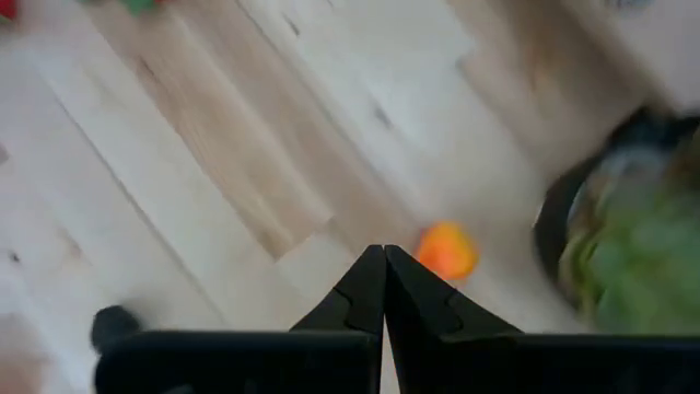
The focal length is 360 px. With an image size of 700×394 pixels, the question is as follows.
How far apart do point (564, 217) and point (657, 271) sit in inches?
1.49

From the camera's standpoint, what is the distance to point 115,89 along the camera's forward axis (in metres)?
0.213

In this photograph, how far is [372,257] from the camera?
3.70 inches

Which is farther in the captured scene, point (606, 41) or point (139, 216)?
point (139, 216)

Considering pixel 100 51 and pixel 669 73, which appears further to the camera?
pixel 100 51

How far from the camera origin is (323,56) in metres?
0.212

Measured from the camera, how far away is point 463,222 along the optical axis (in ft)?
0.690

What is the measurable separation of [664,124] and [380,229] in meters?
0.150

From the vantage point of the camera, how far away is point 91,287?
0.211 meters

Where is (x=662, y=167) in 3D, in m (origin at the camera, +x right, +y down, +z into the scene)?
(0.133, -0.013, 0.151)

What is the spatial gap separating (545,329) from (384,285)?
0.585ft

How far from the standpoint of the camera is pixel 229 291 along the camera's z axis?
21.0 cm

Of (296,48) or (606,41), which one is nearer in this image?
(606,41)

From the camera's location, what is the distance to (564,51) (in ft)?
0.694

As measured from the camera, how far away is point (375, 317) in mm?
63

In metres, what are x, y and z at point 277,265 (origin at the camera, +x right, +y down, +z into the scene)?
(-0.044, 0.039, 0.210)

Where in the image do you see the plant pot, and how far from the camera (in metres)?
(618, 236), 0.145 metres

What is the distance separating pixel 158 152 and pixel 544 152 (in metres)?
0.230
